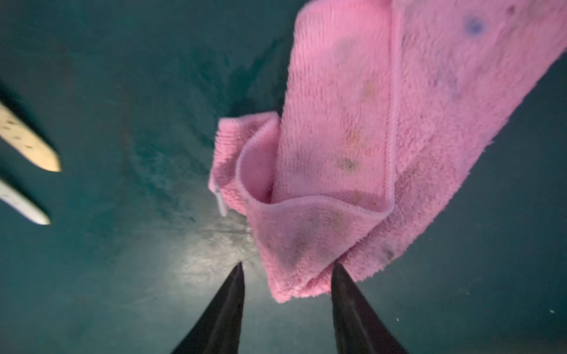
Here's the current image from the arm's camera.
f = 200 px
**Question:** What is the distance between the camera and the surface at column 429, row 176? Use inches. Just the number.
**Answer:** 4.3

**Question:** What is the distance between the camera and the surface at column 213, row 279? Use inches. Just the number.
**Answer:** 5.6

**Question:** What is the distance between the camera and the cloth at pixel column 353, row 138? Use inches. Just the number.
**Answer:** 4.1

**Question:** What is the distance between the camera and the surface at column 380, row 19? Use inches. Just the number.
**Answer:** 3.9

**Question:** What is the distance between the camera and the surface at column 65, row 257? Use inches. Just the number.
**Answer:** 5.7

